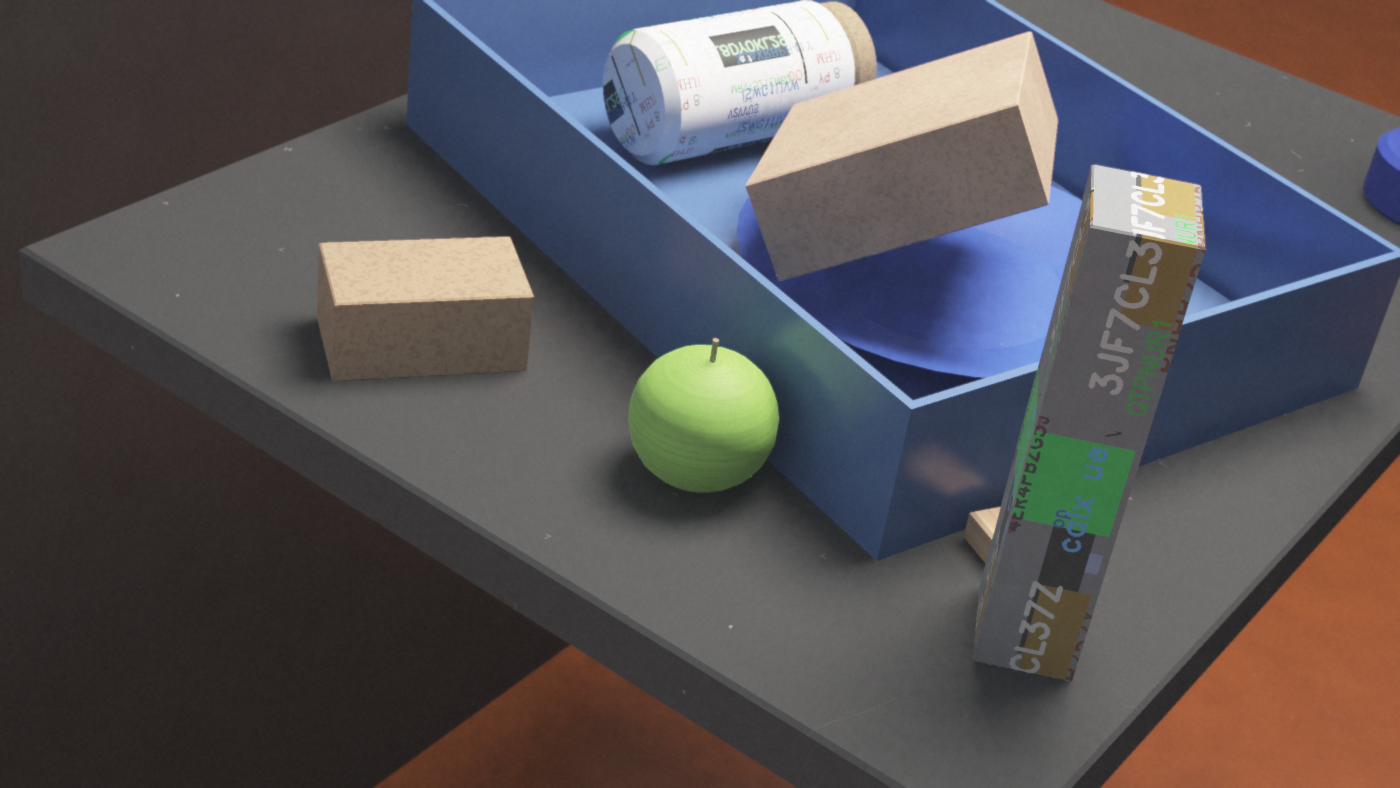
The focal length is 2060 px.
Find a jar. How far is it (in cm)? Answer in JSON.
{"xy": [729, 76], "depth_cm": 104.6}
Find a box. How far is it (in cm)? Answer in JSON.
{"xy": [1088, 417], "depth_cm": 71.6}
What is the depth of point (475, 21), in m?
1.07
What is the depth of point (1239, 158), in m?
1.01
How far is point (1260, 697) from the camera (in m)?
1.95
